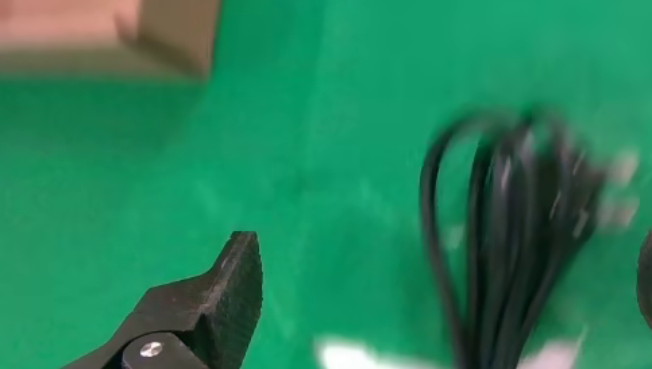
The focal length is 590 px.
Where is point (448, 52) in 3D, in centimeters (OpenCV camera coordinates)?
(5.8, -6.2, 27.2)

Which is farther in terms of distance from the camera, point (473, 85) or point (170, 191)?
point (170, 191)

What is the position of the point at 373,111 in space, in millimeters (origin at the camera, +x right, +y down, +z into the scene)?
(24, -35, 286)

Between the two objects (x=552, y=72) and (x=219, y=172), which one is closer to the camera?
(x=552, y=72)

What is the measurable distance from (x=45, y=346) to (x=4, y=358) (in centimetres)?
3.2

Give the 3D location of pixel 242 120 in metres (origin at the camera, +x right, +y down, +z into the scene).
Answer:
(-0.043, -0.033, 0.322)

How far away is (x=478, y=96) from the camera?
26.2 centimetres

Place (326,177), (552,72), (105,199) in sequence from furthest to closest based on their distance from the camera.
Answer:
1. (105,199)
2. (326,177)
3. (552,72)

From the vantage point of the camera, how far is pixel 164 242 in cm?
33.3

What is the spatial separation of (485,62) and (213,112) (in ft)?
0.489

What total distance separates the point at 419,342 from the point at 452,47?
0.136 metres

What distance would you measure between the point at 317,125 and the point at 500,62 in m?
0.094

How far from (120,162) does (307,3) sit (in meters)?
0.141

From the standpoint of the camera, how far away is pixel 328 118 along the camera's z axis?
0.297 meters

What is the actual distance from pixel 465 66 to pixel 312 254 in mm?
115

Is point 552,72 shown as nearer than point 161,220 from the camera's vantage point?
Yes

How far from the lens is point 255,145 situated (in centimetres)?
31.6

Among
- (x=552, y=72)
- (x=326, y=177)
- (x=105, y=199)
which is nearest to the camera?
(x=552, y=72)

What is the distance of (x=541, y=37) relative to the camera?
0.831 ft

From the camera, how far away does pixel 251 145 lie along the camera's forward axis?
31.7 cm

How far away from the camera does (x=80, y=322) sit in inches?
13.82

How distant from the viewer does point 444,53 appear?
27.3 centimetres

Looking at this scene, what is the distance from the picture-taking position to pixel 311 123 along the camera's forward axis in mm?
302
